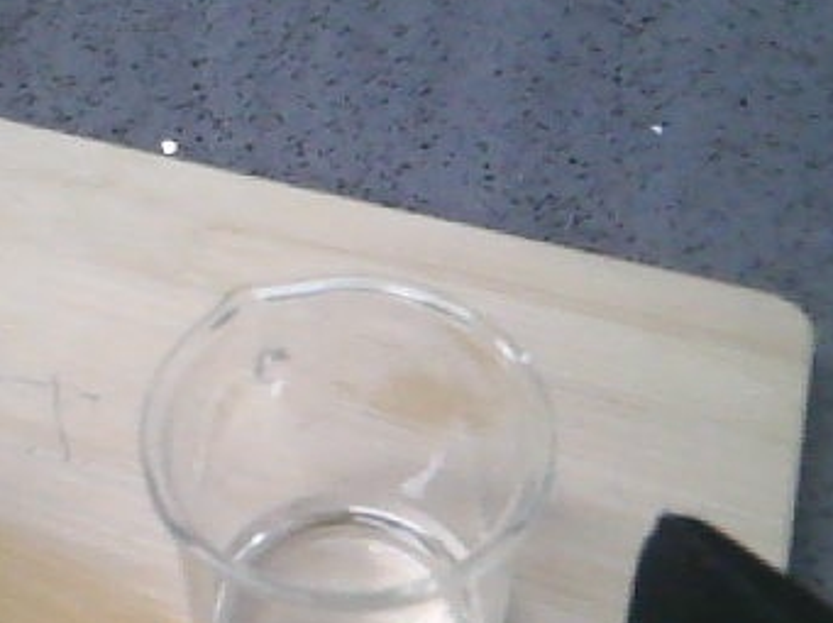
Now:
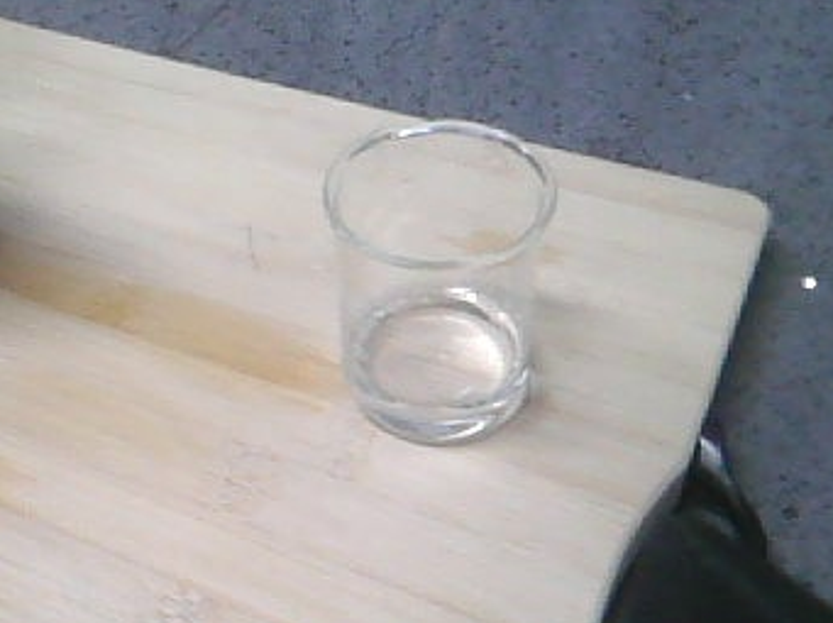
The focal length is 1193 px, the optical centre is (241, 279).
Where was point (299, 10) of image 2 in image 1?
[130, 17]
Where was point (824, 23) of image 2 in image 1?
[817, 15]
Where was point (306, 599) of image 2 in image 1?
out of view
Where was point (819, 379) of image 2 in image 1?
out of view
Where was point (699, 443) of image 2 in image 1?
out of view
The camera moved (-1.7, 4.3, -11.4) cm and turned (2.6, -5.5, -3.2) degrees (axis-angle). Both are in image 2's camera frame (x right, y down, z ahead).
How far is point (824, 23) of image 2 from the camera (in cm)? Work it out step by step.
In image 1: (817, 15)
Lens distortion: small
With the camera's turn undone = (817, 15) rotated by (-2.6, 5.5, 3.2) degrees = (973, 96)
Disparity in x = 973 - 824 = 149 px
Pixels from centre = 973 - 241 = 732 px
Depth = (focal length * move right - pixels from centre * move ahead) / disparity = (1193 * (-1.7) - 732 * (-11.4)) / 149 = (-2028.1 - (-8344.8)) / 149 = 6316.7 / 149 = 42.4 cm
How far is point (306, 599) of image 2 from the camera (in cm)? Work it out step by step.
In image 1: out of view, so can't triangulate
Estimated depth ~ 25.2 cm
